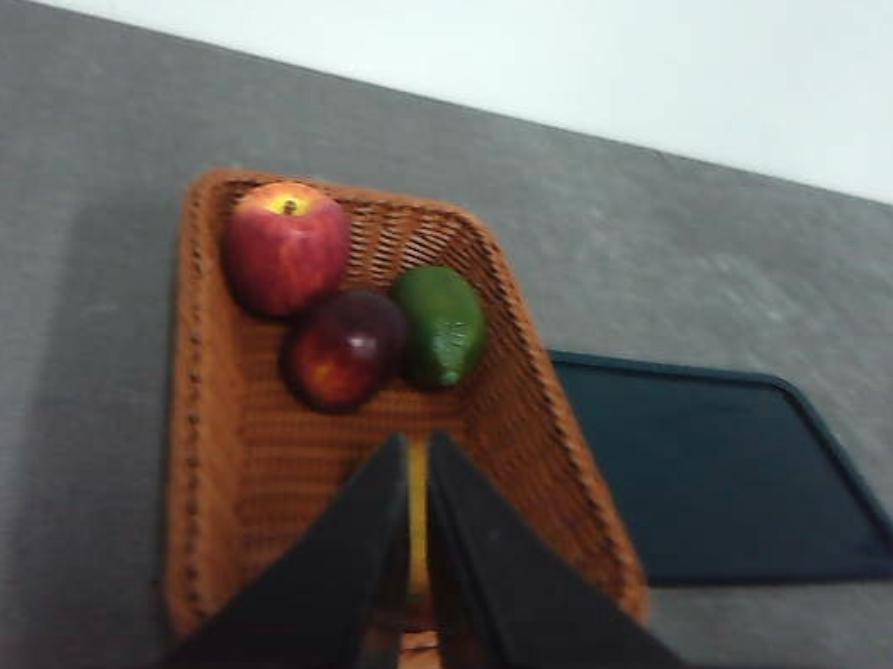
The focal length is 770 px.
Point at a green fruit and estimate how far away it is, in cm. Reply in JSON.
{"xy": [440, 325], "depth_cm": 41.8}
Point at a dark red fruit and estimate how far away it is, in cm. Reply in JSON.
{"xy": [347, 347], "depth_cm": 37.6}
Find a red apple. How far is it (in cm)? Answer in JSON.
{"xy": [284, 245], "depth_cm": 40.4}
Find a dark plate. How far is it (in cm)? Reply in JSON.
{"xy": [720, 466], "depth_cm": 49.6}
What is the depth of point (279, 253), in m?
0.405
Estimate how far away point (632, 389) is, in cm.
52.4
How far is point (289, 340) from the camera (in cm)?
39.9
